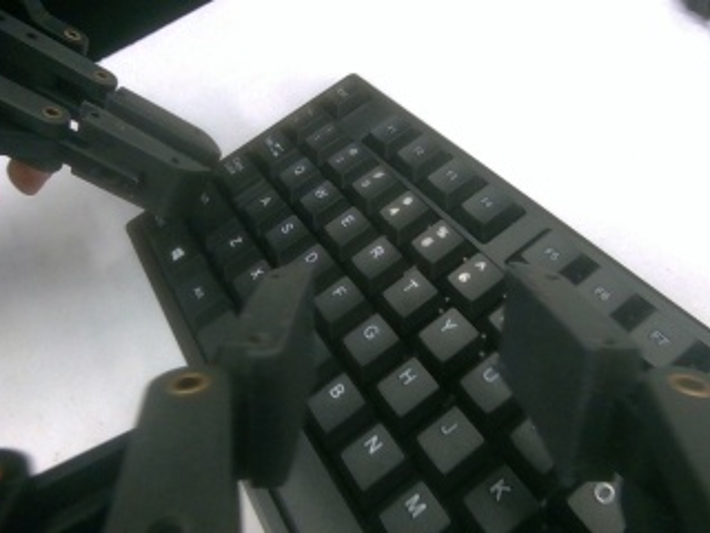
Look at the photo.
camera depth of the surface at [120, 163] = 6.6 inches
the surface at [120, 163] ↔ the surface at [61, 436] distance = 4.1 inches
nearer to lens (the surface at [58, 429] / the surface at [460, 81]) = the surface at [58, 429]
the surface at [680, 172] / the surface at [460, 81] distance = 4.3 inches
range the surface at [265, 343] to the surface at [58, 429] = 6.1 inches
